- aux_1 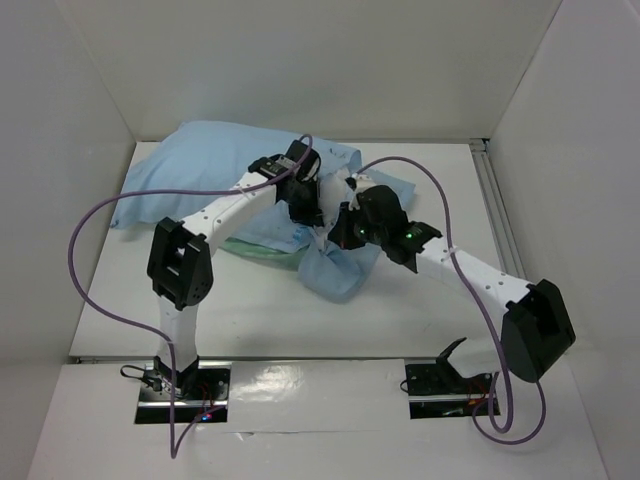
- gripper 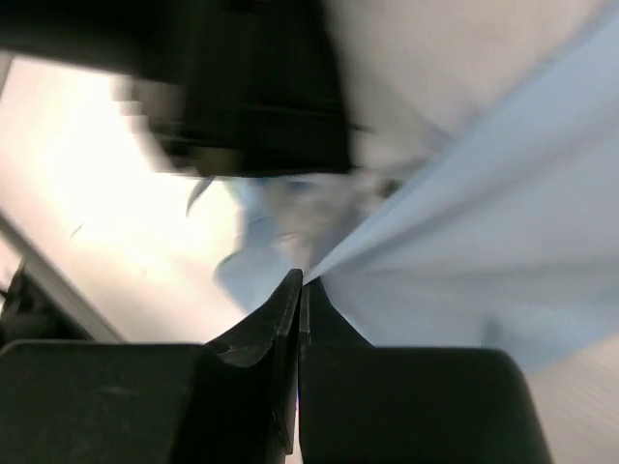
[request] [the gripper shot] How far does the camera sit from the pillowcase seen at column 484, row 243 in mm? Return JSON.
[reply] {"value_mm": 242}
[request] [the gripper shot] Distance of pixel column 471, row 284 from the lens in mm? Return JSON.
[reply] {"value_mm": 249}
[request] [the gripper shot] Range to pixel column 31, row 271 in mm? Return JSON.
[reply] {"value_mm": 505}
